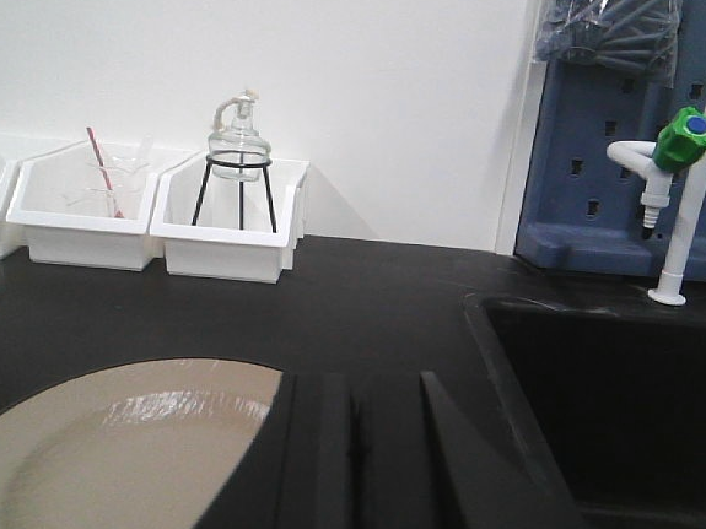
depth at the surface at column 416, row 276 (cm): 78.4
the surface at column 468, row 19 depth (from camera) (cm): 82.2
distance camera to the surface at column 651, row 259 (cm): 80.8
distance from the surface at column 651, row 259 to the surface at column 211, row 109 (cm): 63.5
